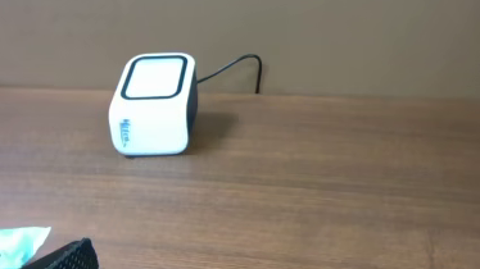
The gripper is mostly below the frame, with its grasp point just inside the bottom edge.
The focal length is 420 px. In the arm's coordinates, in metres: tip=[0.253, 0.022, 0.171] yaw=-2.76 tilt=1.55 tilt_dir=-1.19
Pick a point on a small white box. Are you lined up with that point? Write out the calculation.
Small white box: at (153, 106)
Where the gripper would land if lowered vertically: below the picture
Offset right in the picture ≈ -0.166 m
Offset up in the picture ≈ 0.354 m
Picture right, in the arm's axes = (cos(yaw), sin(yaw)) = (cos(-2.76), sin(-2.76)) = (-0.928, -0.372)
Picture up, in the arm's axes = (-sin(yaw), cos(yaw)) = (0.372, -0.928)
Move = offset right · picture right + offset up · picture up = -0.166 · (-0.928, -0.372) + 0.354 · (0.372, -0.928) = (0.286, -0.267) m
New position = tip + move = (0.253, 0.022) + (0.286, -0.267) = (0.539, -0.245) m
Distance to move = √(0.286² + (-0.267)²) = 0.391 m
Lined up (within 0.02 m)? 0.391 ≥ 0.02, so no
